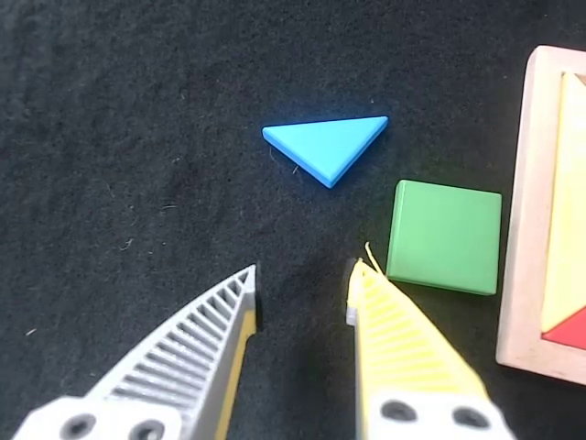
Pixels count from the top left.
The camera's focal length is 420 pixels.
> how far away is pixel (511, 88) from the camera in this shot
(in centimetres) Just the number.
16.3
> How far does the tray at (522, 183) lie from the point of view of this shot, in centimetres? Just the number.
14.7
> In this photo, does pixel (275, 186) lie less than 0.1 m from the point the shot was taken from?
No.
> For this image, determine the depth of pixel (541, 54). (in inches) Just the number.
6.2
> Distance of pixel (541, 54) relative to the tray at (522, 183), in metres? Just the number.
0.052
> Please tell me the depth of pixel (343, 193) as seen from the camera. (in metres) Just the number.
0.158
